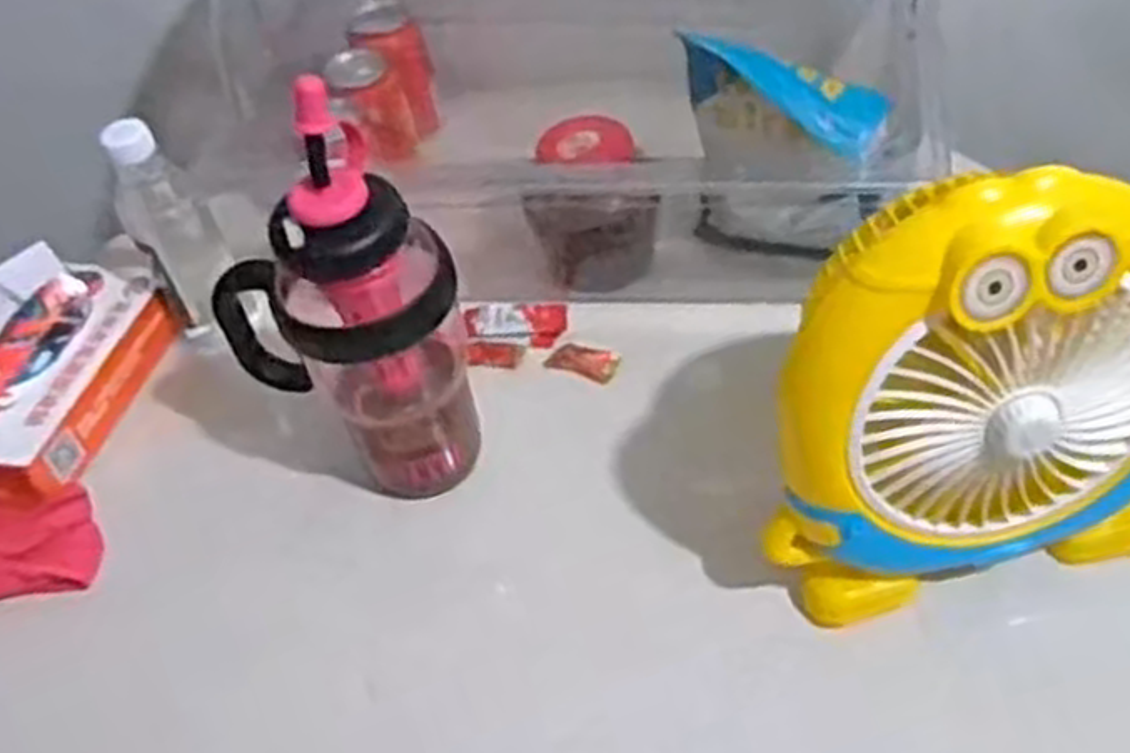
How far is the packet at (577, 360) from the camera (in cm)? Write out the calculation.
Edges: (549, 352), (617, 372)
True size ≈ 5.4 cm
Size in the image = sqrt((617 - 549)^2 + (372 - 352)^2) = 71 px
Focal length ≈ 1190 px
Distance = focal length * true size / size in the image = 1190 * 5.4 / 71 = 90.5 cm
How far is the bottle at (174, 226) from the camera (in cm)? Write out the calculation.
Edges: (100, 139), (214, 318)
True size ≈ 16.0 cm
Size in the image = sqrt((214 - 100)^2 + (318 - 139)^2) = 212 px
Distance = focal length * true size / size in the image = 1190 * 16.0 / 212 = 89.8 cm
